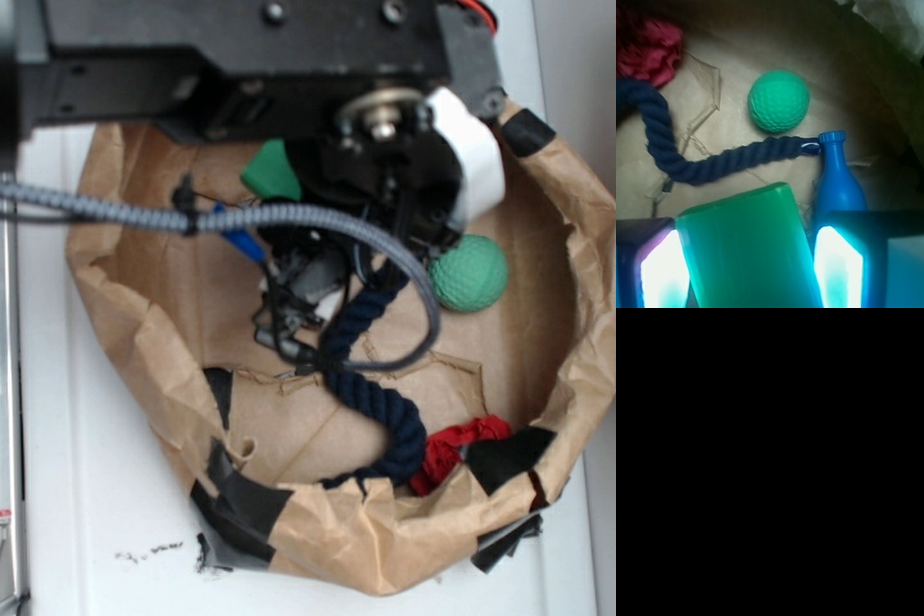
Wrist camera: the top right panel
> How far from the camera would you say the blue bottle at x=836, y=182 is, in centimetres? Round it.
14 centimetres
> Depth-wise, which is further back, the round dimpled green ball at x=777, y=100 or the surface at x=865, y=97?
the surface at x=865, y=97
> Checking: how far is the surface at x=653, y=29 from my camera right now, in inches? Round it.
5 inches
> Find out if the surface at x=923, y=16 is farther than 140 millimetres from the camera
no
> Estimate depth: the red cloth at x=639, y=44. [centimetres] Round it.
12 centimetres
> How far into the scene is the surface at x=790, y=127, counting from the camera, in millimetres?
143 millimetres
